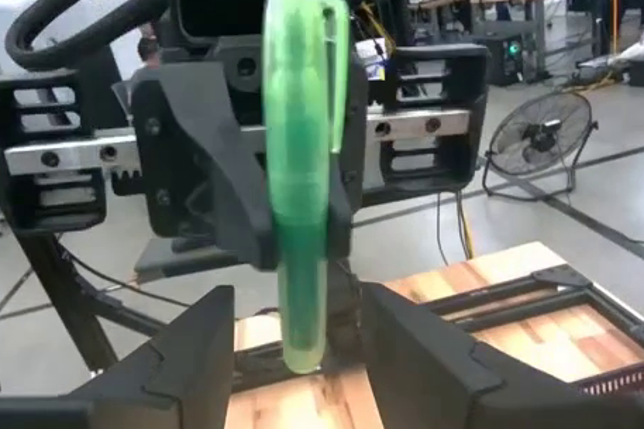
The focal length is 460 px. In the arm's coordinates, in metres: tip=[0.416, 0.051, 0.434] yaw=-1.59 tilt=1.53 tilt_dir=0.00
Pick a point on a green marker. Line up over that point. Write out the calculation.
Green marker: at (306, 16)
Where the gripper would land: (300, 302)
Gap right in the picture ≈ 0.016 m
Gap up in the picture ≈ 0.000 m
Picture right, in the arm's axes = (cos(yaw), sin(yaw)) = (cos(-1.59), sin(-1.59)) = (-0.019, -1.000)
Picture up, in the arm's axes = (-sin(yaw), cos(yaw)) = (1.000, -0.019)
Move = gap right * picture right + gap up * picture up = 0.016 * (-0.019, -1.000) + 0.000 * (1.000, -0.019) = (0.000, -0.016) m
New position = tip + move = (0.416, 0.051) + (0.000, -0.016) = (0.416, 0.035) m
Distance to move = sqrt(0.000^2 + (-0.016)^2) = 0.016 m
Already lined up (within 0.02 m)? 0.016 < 0.02, so yes
